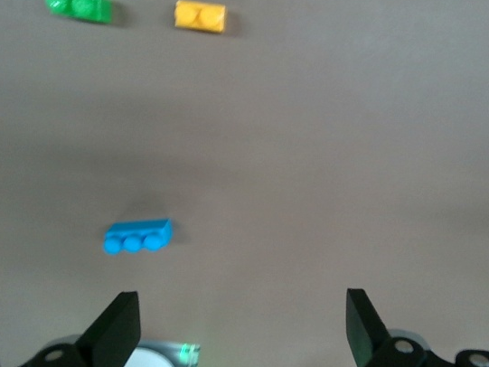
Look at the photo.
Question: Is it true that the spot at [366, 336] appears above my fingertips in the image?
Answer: No

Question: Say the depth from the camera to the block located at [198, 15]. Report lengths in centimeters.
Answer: 46.5 cm

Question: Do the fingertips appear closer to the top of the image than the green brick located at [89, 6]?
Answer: No

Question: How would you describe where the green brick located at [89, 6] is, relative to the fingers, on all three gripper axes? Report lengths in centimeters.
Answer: Left by 21.8 cm, up by 23.9 cm and forward by 30.5 cm

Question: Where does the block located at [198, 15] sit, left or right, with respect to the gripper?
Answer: Left

